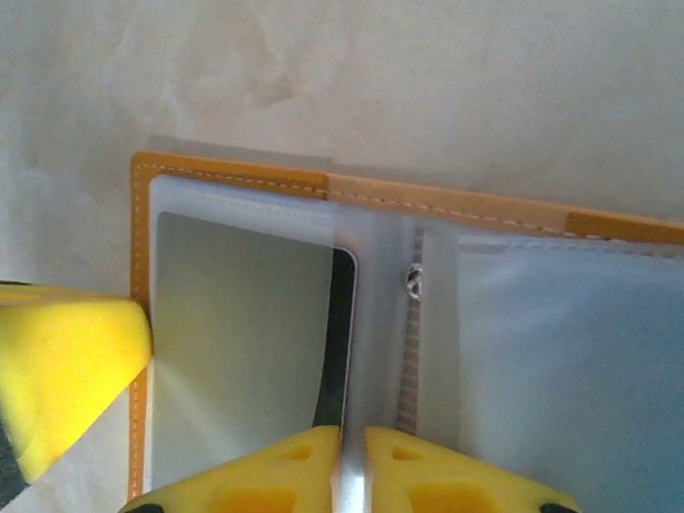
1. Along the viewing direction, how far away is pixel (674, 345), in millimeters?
Approximately 61 mm
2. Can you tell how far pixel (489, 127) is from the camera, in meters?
Approximately 0.079 m
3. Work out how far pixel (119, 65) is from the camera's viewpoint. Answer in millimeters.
Approximately 132 mm
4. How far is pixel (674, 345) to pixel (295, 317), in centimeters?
Approximately 6.1 cm
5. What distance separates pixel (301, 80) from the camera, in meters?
Approximately 0.098 m
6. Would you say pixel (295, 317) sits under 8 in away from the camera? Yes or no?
Yes
